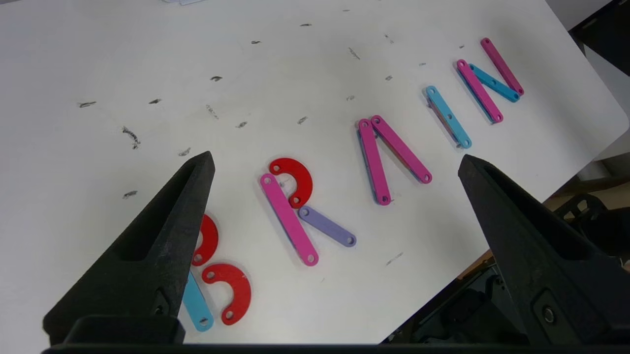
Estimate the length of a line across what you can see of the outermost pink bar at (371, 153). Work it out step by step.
True size: about 13.1 cm
Opposite edges: (363, 119), (384, 205)
Apparent size = sqrt((384 - 363)^2 + (205 - 119)^2) = 89 px
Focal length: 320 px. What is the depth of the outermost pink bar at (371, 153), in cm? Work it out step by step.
Depth = focal length * true size / apparent size = 320 * 13.1 / 89 = 47.1 cm
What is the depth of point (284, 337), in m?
0.376
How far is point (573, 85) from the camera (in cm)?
63.9
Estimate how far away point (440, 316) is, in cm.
51.9
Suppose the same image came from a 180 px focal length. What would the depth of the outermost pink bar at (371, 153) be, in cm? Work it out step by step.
Depth = focal length * true size / apparent size = 180 * 13.1 / 89 = 26.5 cm
